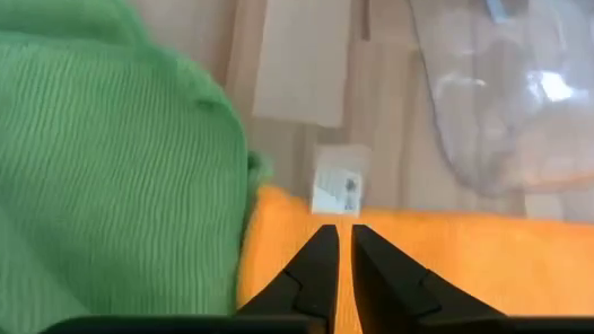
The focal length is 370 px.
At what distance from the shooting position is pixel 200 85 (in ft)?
0.487

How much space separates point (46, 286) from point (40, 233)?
0.074 feet

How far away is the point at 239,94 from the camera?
0.167 m

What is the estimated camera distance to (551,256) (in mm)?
169

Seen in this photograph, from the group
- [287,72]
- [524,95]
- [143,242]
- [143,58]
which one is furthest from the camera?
[524,95]

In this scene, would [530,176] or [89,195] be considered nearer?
[89,195]

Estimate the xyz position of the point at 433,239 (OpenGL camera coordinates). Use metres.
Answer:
(0.061, -0.033, -0.161)

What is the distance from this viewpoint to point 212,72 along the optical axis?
167 mm

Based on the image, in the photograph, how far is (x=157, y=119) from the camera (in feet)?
0.470

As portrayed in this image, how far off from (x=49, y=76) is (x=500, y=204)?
0.656 ft

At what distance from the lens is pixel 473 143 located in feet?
0.595

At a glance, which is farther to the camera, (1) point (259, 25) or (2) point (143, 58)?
(1) point (259, 25)

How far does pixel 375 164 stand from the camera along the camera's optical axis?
169mm

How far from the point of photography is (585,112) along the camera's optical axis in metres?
0.201

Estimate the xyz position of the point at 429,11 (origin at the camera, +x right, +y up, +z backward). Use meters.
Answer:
(0.074, 0.086, -0.201)

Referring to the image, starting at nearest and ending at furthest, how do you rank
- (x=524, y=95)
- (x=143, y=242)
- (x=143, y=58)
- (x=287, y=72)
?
(x=143, y=242) < (x=143, y=58) < (x=287, y=72) < (x=524, y=95)

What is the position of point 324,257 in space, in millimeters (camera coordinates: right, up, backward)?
(6, -20, -81)

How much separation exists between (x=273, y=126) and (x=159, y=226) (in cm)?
6.5

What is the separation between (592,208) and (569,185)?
16 mm

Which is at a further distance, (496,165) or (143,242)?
(496,165)

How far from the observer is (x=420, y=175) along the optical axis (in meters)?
0.171

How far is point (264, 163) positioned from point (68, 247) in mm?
75

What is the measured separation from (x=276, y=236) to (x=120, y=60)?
0.091 metres
